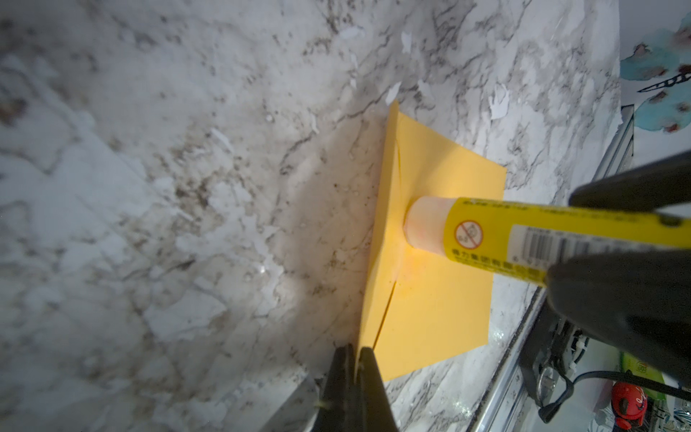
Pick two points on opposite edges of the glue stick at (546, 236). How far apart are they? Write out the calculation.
Real span ≈ 2.0 cm
Endpoints: (543, 282), (549, 206)
Apparent span = √((549 − 543)² + (282 − 206)²) = 76 px
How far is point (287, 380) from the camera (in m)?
0.084
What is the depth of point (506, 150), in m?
0.155
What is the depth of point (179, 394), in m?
0.066
